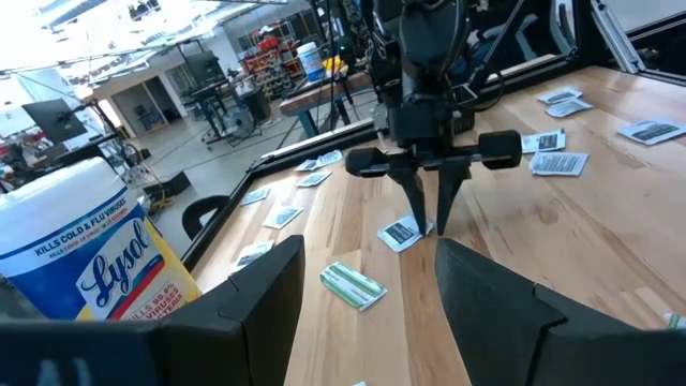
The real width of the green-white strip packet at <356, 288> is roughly 3 centimeters.
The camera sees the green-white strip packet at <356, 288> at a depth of 36 centimeters.
